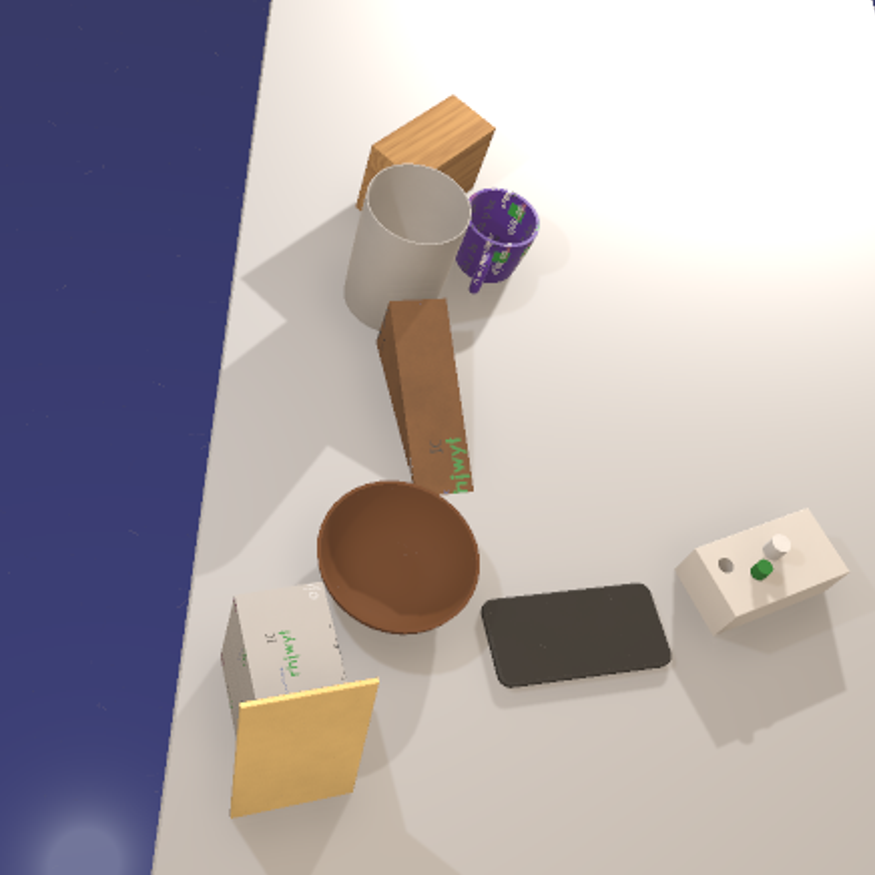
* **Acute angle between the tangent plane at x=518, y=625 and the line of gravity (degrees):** 90 degrees
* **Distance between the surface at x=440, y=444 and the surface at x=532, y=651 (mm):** 190 millimeters
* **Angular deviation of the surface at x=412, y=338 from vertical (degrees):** 69 degrees
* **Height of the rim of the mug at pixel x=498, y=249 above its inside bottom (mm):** 53 millimeters
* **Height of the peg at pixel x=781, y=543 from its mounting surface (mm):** 16 millimeters
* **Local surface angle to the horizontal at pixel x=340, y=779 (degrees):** 76 degrees
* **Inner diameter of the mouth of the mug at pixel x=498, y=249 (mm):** 66 millimeters
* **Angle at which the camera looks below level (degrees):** 55 degrees
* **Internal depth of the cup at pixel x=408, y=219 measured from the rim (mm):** 119 millimeters
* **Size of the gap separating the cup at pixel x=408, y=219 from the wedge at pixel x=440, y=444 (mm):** 6 millimeters
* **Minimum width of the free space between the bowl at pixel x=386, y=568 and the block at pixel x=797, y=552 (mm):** 186 millimeters
